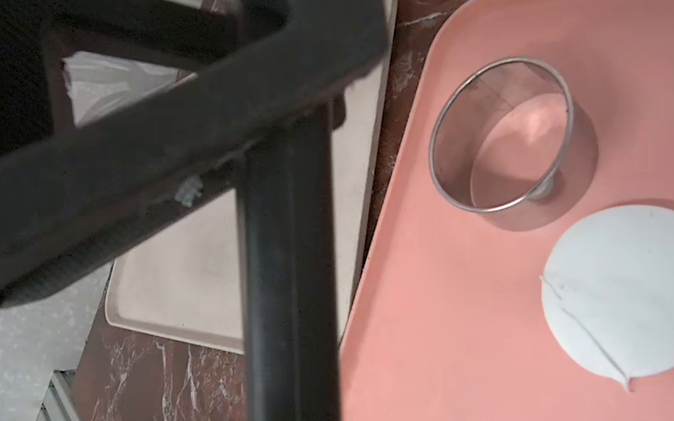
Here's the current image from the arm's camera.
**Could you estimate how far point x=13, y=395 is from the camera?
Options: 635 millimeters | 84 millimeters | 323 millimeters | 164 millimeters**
635 millimeters

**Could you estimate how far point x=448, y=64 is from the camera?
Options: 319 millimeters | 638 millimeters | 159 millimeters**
319 millimeters

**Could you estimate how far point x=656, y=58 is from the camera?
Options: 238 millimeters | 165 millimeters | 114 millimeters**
238 millimeters

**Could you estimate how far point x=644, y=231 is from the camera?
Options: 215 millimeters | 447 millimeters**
215 millimeters

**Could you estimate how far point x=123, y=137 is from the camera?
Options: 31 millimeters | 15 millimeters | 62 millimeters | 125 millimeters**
62 millimeters

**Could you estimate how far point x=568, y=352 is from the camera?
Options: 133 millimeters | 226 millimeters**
226 millimeters

